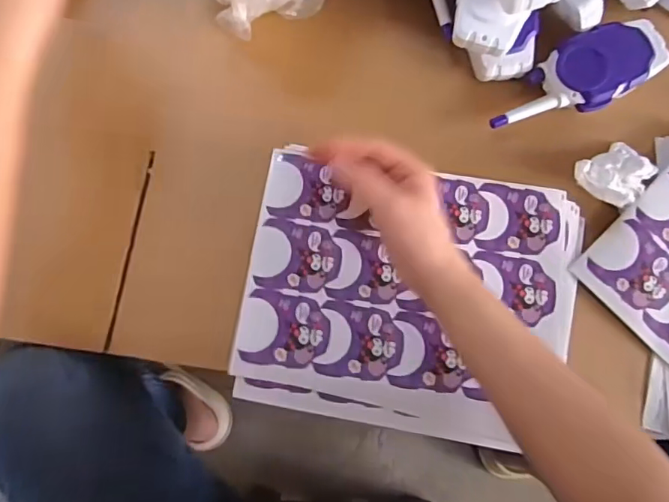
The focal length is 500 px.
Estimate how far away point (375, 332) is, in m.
0.41
